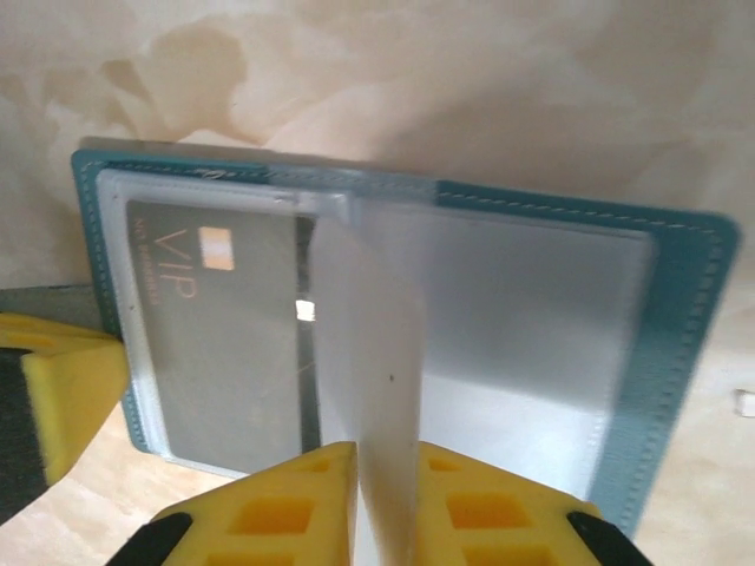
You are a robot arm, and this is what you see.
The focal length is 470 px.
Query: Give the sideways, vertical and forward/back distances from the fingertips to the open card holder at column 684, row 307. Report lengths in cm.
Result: 7.0 centimetres right, 2.3 centimetres up and 2.4 centimetres forward in the gripper frame.
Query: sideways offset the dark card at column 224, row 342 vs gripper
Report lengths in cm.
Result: Something like 4.3 centimetres left.
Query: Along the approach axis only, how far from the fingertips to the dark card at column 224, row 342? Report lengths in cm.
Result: 4.0 centimetres more.
